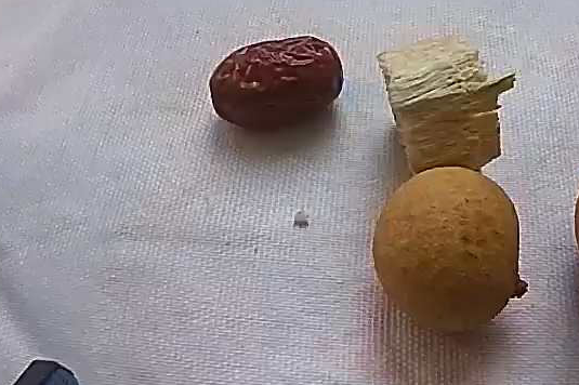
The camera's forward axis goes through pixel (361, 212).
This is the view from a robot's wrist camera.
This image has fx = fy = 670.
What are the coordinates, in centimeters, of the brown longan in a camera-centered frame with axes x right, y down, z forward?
(1.5, 0.9, 10.5)
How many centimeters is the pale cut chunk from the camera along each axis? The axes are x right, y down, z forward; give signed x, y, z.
(1.6, -1.4, 11.9)
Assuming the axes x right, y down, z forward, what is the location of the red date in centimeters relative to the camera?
(-1.7, -2.4, 13.8)
